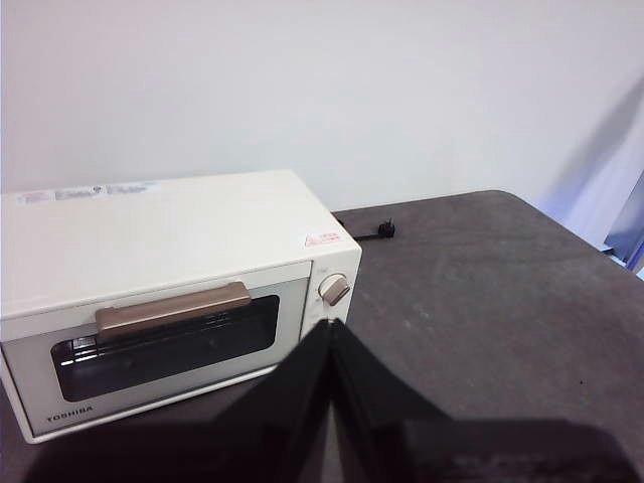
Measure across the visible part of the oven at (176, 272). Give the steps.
Physical size ≈ 26.2 cm
Opposite edges: (168, 180), (188, 397)
Size in pixels = √((188 - 168)² + (397 - 180)²) = 218 px
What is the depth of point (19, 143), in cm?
64.9
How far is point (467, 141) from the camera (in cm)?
105.3
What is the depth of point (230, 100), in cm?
74.6
